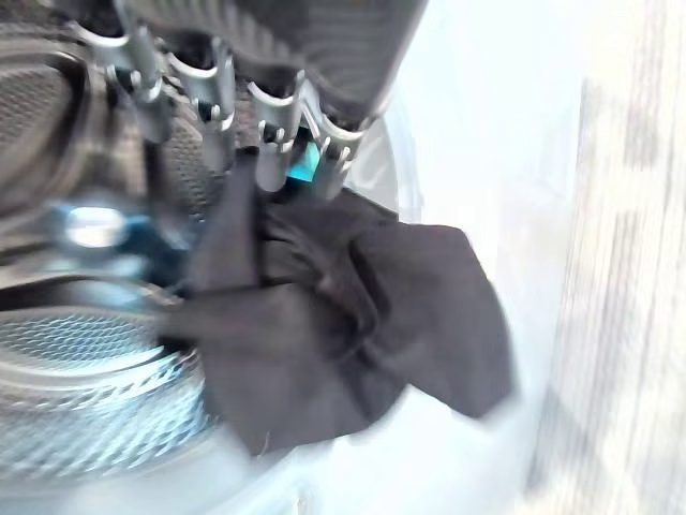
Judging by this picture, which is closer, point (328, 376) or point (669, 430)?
point (328, 376)

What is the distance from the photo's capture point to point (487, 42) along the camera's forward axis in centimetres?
18.1

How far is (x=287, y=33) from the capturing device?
0.04 meters

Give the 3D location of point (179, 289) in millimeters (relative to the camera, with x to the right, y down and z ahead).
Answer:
(-40, 4, 92)

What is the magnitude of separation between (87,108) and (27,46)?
30 mm

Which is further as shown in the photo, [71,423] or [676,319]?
[676,319]

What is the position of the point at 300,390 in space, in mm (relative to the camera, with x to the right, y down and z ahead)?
(-6, 27, 79)

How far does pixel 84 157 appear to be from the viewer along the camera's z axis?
14.9cm

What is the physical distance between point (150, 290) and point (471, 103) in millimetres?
191

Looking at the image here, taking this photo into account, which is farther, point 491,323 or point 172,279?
point 172,279

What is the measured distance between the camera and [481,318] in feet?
0.26

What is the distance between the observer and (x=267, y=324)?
81mm

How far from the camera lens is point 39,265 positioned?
0.343 feet

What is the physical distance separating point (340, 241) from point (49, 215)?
0.10m

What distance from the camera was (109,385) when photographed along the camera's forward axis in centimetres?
10.5

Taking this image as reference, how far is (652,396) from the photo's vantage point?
237 mm

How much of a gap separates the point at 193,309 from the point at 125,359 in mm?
40
